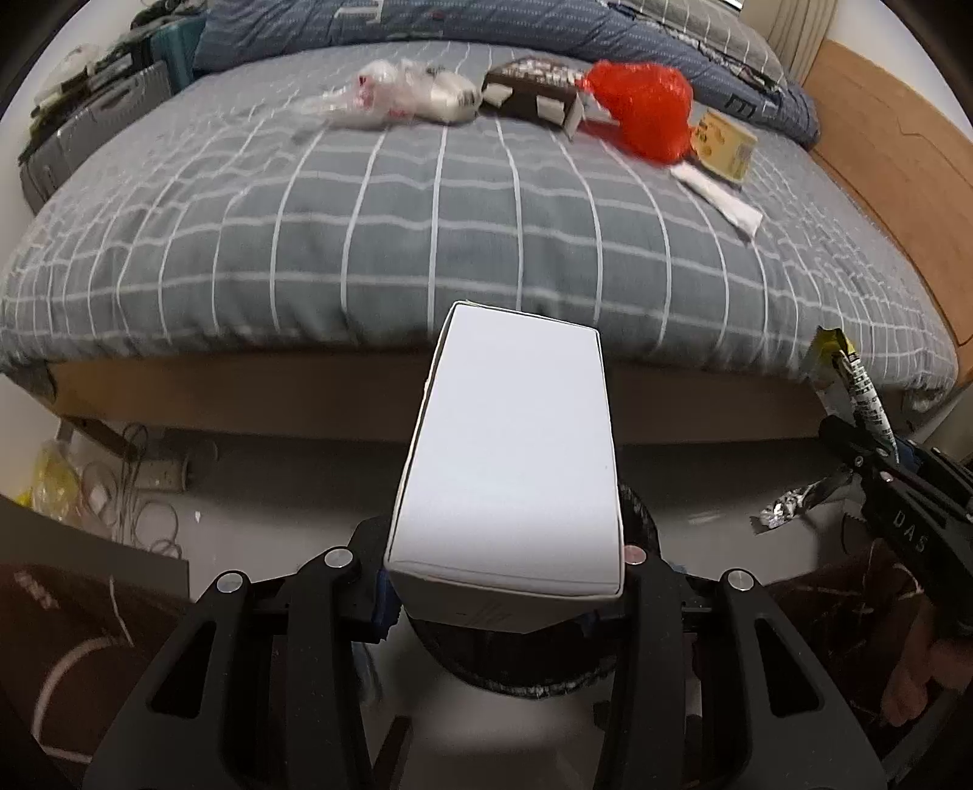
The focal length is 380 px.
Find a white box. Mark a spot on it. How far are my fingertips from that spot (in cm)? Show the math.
Where the fingertips would meet: at (482, 497), depth ≈ 13.1 cm
White box: at (505, 536), depth ≈ 5.9 cm
Forward = object depth - fingertip depth = 5.9 - 13.1 = -7.2 cm
Right of the fingertips ≈ 0.4 cm
Down from the fingertips ≈ -1.2 cm
Total distance = √(forward² + right² + down²) = √((-7.2)² + 0.4² + (-1.2)²) = 7.3 cm
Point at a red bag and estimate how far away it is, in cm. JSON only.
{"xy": [650, 97], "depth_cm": 21.7}
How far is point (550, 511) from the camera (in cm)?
6.2
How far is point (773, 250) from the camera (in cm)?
23.7
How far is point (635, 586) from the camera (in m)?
0.07
